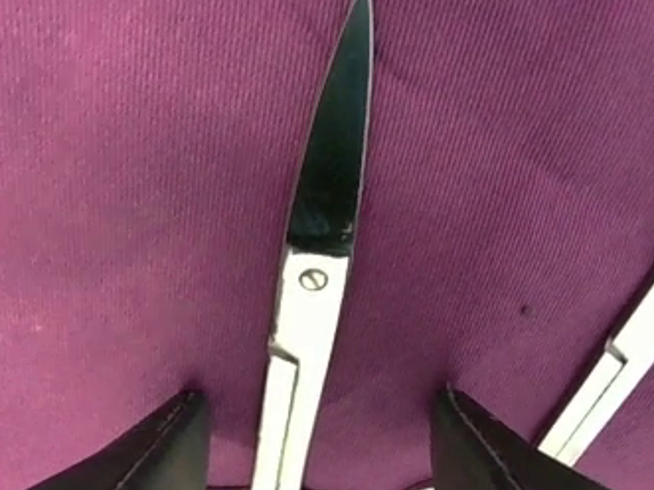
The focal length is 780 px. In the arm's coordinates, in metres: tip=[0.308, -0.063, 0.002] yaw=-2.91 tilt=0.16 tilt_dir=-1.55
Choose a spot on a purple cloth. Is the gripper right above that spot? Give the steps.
Purple cloth: pixel (8, 66)
Going straight down, the gripper lands at: (302, 393)
Offset right in the image ≈ -0.040 m
Offset up in the image ≈ 0.067 m
Image right, in the arm's axes = (cos(yaw), sin(yaw)) = (cos(-2.91), sin(-2.91)) = (-0.973, -0.230)
Image up, in the arm's axes = (-sin(yaw), cos(yaw)) = (0.230, -0.973)
Move = offset right × image right + offset up × image up = -0.040 × (-0.973, -0.230) + 0.067 × (0.230, -0.973) = (0.054, -0.056) m
Target = tip + move = (0.308, -0.063) + (0.054, -0.056) = (0.362, -0.119) m
Distance to move = √(0.054² + (-0.056)²) = 0.078 m
Lined up (within 0.02 m)? 0.078 ≥ 0.02, so no
